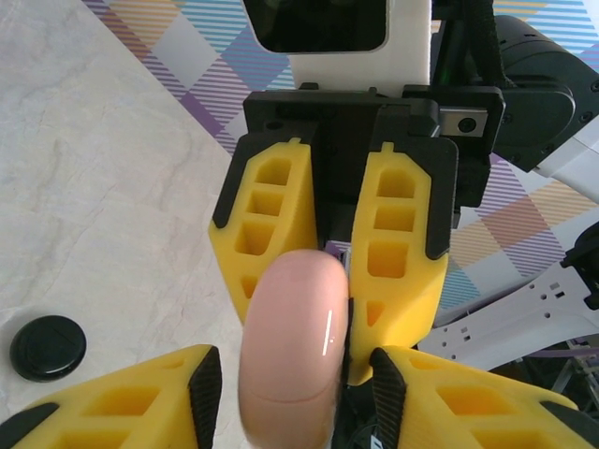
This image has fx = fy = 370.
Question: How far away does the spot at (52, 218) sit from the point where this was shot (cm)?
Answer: 34.1

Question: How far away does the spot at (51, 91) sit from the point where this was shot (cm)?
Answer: 41.2

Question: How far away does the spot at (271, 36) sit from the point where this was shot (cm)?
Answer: 11.6

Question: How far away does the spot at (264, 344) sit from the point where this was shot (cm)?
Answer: 7.5

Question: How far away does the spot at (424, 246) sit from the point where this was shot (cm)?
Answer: 9.6

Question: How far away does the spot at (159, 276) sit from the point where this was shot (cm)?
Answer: 39.8

